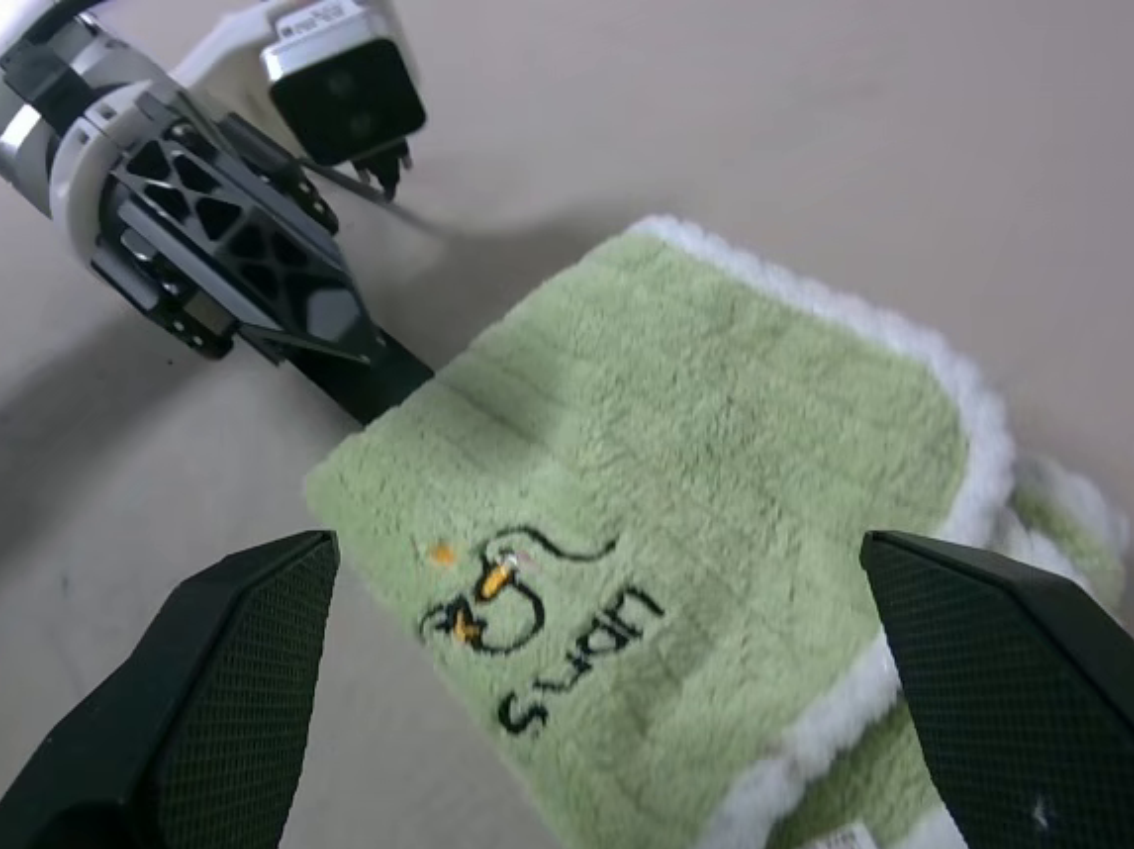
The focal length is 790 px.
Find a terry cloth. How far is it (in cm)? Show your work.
Location: (618, 509)
Edge pixels: (517, 769), (991, 392)
Size in pixels = √((991 - 517)² + (769 - 392)²) = 606 px
Real size ≈ 12.8 cm
Depth = focal length × real size / size in pixels = 790 × 12.8 / 606 = 16.7 cm
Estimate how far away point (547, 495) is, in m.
0.193
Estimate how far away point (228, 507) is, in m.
0.254
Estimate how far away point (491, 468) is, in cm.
20.3
